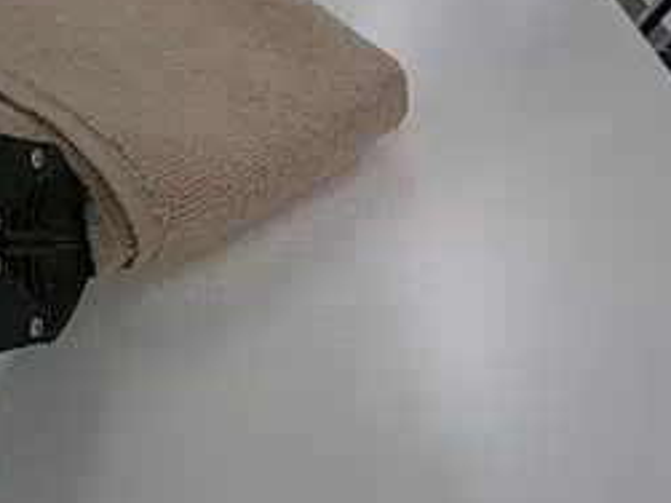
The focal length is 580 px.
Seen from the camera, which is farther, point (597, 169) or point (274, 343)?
point (597, 169)

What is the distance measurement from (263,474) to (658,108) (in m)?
0.460

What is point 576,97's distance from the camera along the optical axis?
0.438m

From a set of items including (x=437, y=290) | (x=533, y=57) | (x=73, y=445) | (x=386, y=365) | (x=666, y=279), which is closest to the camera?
(x=73, y=445)

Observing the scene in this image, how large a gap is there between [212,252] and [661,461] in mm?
202

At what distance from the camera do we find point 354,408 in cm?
20.6

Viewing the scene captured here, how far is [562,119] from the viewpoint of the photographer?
40.9 centimetres

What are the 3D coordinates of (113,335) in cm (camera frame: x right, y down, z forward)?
(-7.3, 2.8, 18.5)

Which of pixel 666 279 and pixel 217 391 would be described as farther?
pixel 666 279

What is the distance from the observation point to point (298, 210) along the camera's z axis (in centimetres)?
25.4

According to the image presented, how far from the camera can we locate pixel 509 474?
0.215 metres

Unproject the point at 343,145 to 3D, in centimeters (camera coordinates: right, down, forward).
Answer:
(0.3, -4.9, 27.0)

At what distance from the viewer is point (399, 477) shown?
197 mm

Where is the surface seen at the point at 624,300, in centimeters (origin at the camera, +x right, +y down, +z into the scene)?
(14.6, 2.5, 30.8)

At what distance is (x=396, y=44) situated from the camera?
383 mm

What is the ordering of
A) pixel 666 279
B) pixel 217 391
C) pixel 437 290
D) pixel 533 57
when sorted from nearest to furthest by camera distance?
pixel 217 391 → pixel 437 290 → pixel 666 279 → pixel 533 57

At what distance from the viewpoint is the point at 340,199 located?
0.269 m

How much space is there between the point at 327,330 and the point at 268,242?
4.4 centimetres

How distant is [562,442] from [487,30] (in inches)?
13.01

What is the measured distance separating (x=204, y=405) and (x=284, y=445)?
2.9 cm

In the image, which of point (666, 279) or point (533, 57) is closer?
point (666, 279)

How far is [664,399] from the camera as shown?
0.273 metres

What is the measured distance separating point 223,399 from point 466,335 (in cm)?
11.0
